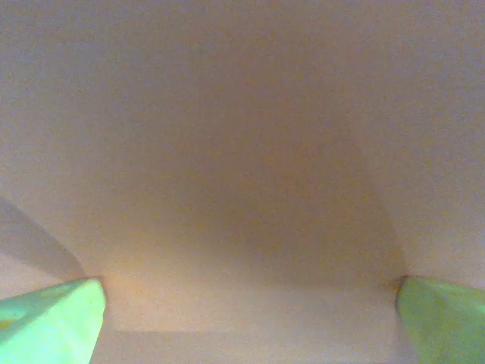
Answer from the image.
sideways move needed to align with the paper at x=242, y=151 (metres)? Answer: Left 0.002 m
